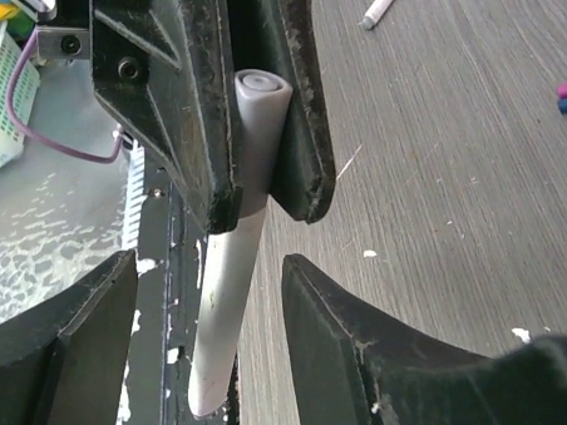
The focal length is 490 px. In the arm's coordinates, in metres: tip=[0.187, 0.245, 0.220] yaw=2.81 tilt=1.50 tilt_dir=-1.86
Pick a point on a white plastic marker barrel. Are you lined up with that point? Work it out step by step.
White plastic marker barrel: at (262, 92)
Where the gripper would land if it went straight down: (403, 403)
Offset right in the picture: about 0.047 m, ignoring height (the point only appears left of the landing spot because of the viewpoint)
Offset up in the picture: about -0.001 m
Picture right, in the arm's axes = (cos(yaw), sin(yaw)) = (cos(2.81), sin(2.81)) = (-0.946, 0.326)
Picture up, in the arm's axes = (-sin(yaw), cos(yaw)) = (-0.326, -0.946)
Move = offset right * picture right + offset up * picture up = 0.047 * (-0.946, 0.326) + (-0.001) * (-0.326, -0.946) = (-0.044, 0.016) m
Target = tip + move = (0.187, 0.245) + (-0.044, 0.016) = (0.143, 0.261) m
Distance to move = sqrt((-0.044)^2 + 0.016^2) = 0.047 m
Lined up (within 0.02 m)? 0.047 >= 0.02, so no
